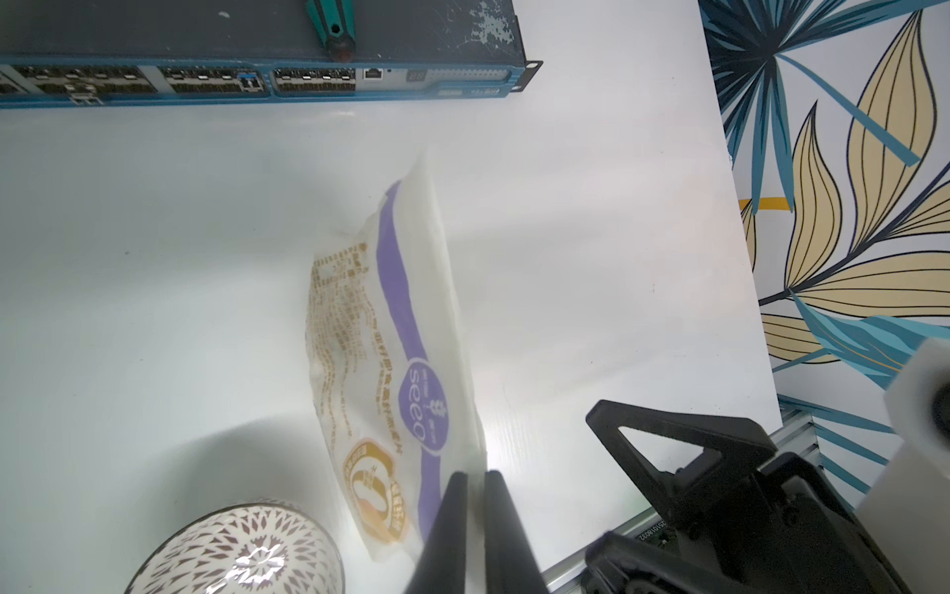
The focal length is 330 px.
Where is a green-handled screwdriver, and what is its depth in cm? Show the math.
Location: (328, 21)
Edges: (317, 31), (354, 28)
Size in the image = sqrt((354 - 317)^2 + (31 - 28)^2) = 37 px
Real size ≈ 2.5 cm
Distance from the camera = focal length * real size / size in the image = 330 * 2.5 / 37 = 22.3 cm
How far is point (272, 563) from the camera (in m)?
0.235
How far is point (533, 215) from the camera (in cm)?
34.3
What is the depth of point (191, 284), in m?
0.241
